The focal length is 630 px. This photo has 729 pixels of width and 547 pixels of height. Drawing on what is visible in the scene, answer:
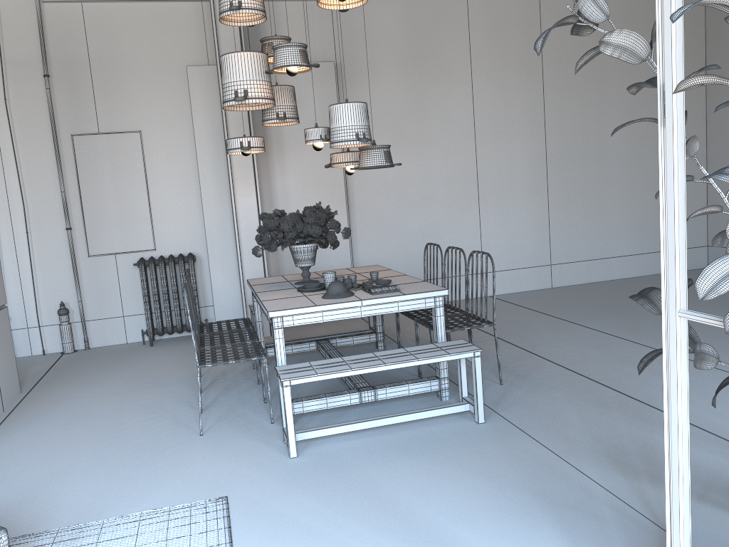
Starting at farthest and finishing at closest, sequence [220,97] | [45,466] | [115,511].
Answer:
[220,97] → [45,466] → [115,511]

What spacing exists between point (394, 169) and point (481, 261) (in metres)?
3.30

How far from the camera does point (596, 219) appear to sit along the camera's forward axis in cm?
857

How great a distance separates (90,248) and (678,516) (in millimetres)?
6629

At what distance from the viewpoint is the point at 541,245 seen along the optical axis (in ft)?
27.6

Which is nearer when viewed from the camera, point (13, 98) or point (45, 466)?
point (45, 466)

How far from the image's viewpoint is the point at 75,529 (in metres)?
3.05

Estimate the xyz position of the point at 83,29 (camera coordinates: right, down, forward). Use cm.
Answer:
(-300, -260, 674)

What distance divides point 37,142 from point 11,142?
255 millimetres

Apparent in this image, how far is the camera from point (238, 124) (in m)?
6.65

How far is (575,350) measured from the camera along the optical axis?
5436 mm

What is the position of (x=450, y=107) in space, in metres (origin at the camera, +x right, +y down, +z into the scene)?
(1.08, -2.07, 7.88)

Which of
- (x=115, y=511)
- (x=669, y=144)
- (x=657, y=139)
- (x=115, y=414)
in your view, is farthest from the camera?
(x=657, y=139)

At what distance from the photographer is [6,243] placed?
6.77 metres

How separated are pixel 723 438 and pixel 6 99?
7048 millimetres

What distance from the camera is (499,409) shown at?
4175 mm

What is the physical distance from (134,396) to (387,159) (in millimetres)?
2794

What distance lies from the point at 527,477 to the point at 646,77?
7137 mm

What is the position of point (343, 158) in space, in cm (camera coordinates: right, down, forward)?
(-18, -99, 541)

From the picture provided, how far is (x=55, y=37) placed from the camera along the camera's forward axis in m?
6.68

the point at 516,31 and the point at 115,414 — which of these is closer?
the point at 115,414

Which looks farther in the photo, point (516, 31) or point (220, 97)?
point (516, 31)

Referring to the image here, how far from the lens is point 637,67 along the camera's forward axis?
8.48m
